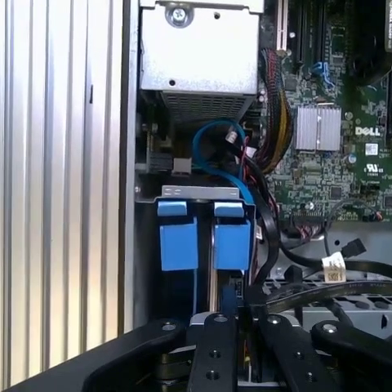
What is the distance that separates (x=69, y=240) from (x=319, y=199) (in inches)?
10.16

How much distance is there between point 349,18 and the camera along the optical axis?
0.308 m

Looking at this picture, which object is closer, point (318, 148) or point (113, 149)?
point (318, 148)

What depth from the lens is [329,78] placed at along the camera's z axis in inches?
12.23

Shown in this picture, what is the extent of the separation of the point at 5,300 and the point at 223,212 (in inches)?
11.15

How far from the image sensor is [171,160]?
19.7 cm

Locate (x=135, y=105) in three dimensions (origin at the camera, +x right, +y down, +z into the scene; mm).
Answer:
(-31, -46, 167)

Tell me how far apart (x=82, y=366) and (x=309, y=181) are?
0.910ft

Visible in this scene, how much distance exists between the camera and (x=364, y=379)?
3.53 inches

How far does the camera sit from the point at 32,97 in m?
0.334

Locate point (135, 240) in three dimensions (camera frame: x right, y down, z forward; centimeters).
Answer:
(-3.3, 2.5, 18.2)

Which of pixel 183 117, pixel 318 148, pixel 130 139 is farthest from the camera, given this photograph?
pixel 318 148

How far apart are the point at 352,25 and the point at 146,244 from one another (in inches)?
11.19

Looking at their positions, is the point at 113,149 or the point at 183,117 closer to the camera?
the point at 183,117

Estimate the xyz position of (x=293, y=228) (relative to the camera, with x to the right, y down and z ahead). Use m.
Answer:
(0.097, 0.032, 0.316)

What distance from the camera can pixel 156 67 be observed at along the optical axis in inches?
6.71

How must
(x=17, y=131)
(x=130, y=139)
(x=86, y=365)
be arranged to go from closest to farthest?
(x=86, y=365) < (x=130, y=139) < (x=17, y=131)

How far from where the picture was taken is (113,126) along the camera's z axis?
336 millimetres

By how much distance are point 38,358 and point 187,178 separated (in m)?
0.262

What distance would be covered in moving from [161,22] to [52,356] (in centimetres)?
33.8

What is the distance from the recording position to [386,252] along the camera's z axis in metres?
0.332

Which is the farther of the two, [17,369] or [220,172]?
[17,369]

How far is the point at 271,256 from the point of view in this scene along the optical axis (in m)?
0.217
